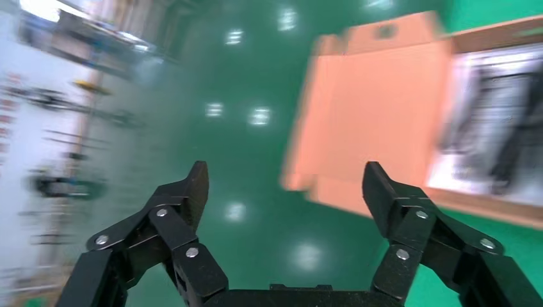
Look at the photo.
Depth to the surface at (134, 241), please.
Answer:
10.1 centimetres.
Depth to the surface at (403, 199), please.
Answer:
12.3 centimetres.
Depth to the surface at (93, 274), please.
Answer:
8.2 centimetres.
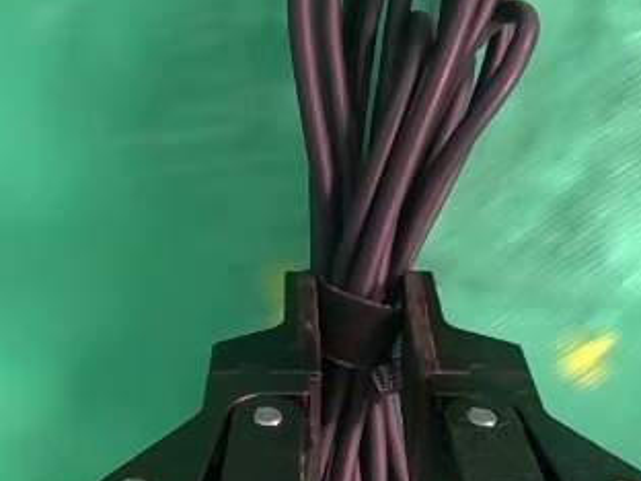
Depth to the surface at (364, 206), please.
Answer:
15.1 centimetres.
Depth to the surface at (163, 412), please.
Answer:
20.1 centimetres.
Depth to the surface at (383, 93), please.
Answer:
15.2 centimetres.
